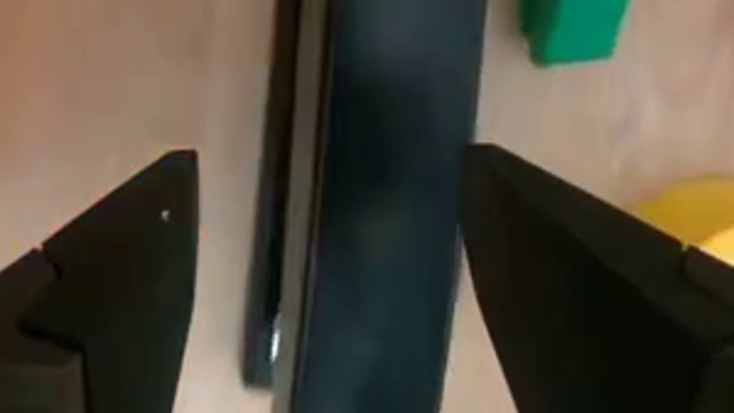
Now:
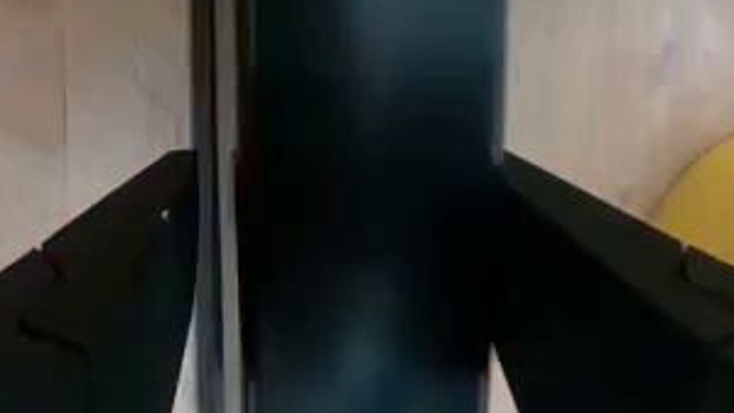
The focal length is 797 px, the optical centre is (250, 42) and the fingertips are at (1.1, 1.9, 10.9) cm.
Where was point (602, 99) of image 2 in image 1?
[575, 151]
